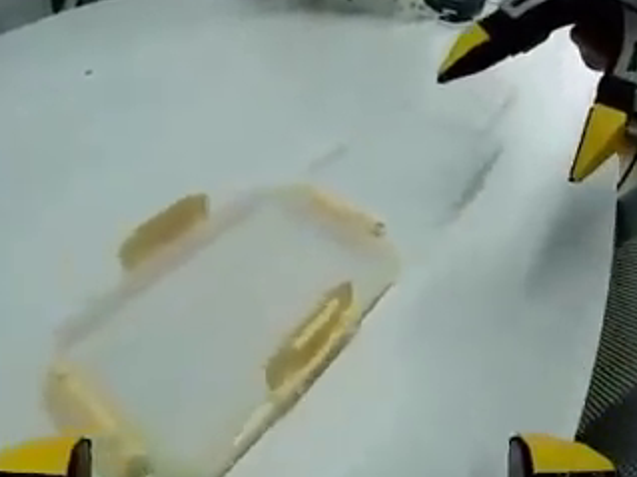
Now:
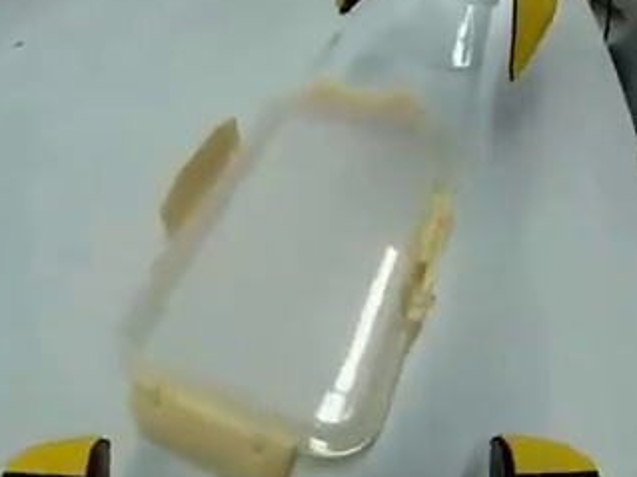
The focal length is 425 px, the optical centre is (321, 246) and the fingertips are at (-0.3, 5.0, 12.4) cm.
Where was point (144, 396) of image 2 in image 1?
[54, 378]
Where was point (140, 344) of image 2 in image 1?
[68, 344]
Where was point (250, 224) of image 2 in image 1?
[190, 284]
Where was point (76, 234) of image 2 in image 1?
[60, 248]
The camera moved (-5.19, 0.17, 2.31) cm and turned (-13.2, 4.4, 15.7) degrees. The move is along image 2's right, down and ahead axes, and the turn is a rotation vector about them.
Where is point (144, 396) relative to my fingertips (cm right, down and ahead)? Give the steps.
Same point in image 1: (54, 378)
Lens distortion: too large to triangulate
Depth ≈ 14.9 cm
Right of the camera ≈ -6.9 cm
Down from the camera ≈ 5.9 cm
Offset = (right, down, depth) - fingertips = (-6.9, 5.9, 14.9) - (-0.3, 5.0, 12.4) = (-6.6, 0.9, 2.5) cm
Between the fingers? no
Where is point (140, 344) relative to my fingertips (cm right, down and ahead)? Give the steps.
Same point in image 1: (68, 344)
Lens distortion: too large to triangulate
Depth ≈ 16.1 cm
Right of the camera ≈ -7.5 cm
Down from the camera ≈ 4.1 cm
Offset = (right, down, depth) - fingertips = (-7.5, 4.1, 16.1) - (-0.3, 5.0, 12.4) = (-7.2, -0.9, 3.7) cm
Between the fingers? no
